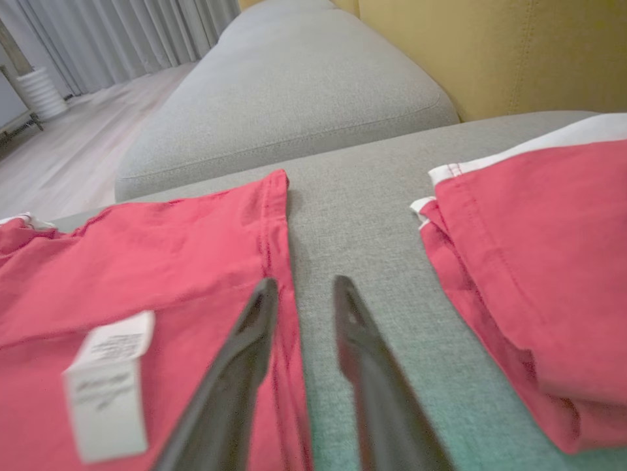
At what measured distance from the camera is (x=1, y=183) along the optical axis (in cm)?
171.0

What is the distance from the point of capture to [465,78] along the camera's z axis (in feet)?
1.58

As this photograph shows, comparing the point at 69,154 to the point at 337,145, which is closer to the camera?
the point at 337,145

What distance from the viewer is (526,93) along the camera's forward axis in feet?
1.36

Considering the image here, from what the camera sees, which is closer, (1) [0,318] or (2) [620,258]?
(2) [620,258]

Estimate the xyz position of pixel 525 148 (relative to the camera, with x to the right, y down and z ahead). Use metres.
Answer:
(0.120, -0.049, 0.189)

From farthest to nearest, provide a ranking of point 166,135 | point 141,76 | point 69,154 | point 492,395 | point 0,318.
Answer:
point 141,76 → point 69,154 → point 166,135 → point 0,318 → point 492,395

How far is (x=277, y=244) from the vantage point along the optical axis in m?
0.19

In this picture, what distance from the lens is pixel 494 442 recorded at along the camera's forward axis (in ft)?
0.36

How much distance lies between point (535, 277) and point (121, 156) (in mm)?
1839

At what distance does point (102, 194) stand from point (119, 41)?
8.838ft

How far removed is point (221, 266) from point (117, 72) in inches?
157.21

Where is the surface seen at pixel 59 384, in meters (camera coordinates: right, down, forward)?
(-0.127, 0.074, 0.147)

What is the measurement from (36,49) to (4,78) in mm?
990

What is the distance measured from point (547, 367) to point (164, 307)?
0.17m

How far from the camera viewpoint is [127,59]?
3.20 meters

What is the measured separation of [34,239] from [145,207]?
0.10 meters

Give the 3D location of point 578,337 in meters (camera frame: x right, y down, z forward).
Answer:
(0.095, 0.037, 0.114)

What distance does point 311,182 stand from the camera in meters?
0.27

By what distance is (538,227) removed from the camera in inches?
5.95

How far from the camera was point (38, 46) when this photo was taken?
2.97 metres

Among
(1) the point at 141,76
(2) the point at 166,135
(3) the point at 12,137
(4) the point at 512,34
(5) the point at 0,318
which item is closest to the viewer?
(5) the point at 0,318

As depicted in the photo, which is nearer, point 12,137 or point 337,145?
point 337,145
